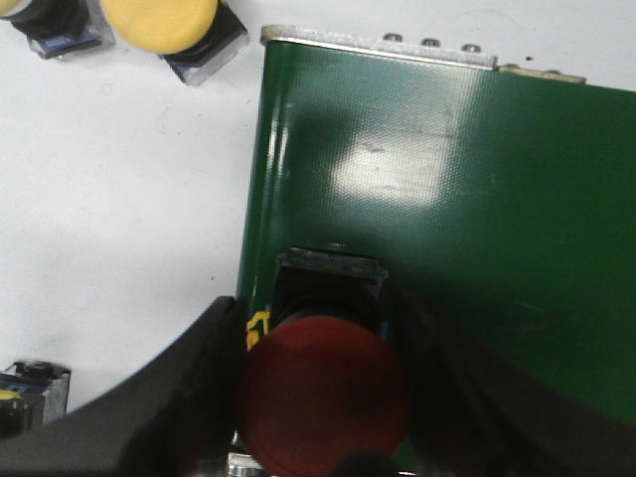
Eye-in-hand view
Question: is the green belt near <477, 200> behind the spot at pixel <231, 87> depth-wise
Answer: No.

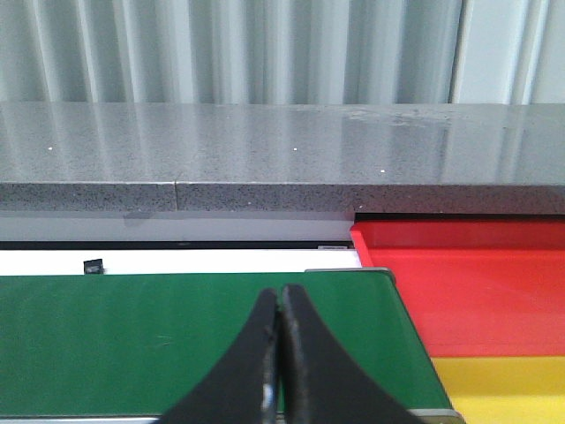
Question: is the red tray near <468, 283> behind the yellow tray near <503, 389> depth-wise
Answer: Yes.

